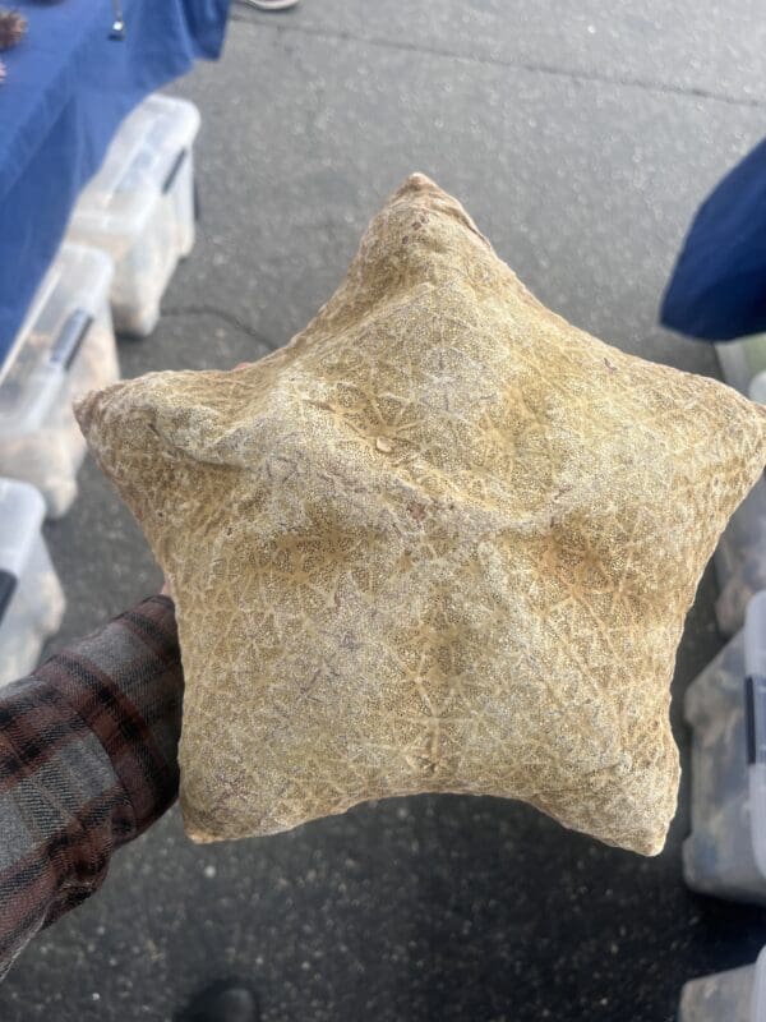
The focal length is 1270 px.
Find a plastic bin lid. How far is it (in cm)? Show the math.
Pixel: (137, 166)
Opposite edges: (92, 231), (181, 100)
Size in the image = √((181 − 92)² + (231 − 100)²) = 158 px
Real size ≈ 30.5 cm
Distance = focal length × real size / size in the image = 1270 × 30.5 / 158 = 245.2 cm
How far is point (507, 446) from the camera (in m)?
1.45
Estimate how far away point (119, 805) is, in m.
1.52
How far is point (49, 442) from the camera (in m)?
2.26
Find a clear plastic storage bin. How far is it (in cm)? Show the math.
Pixel: (142, 207)
Opposite edges: (124, 332), (157, 95)
Size in the image = √((157 − 124)² + (332 − 95)²) = 239 px
Real size ≈ 46.7 cm
Distance = focal length × real size / size in the image = 1270 × 46.7 / 239 = 248.2 cm
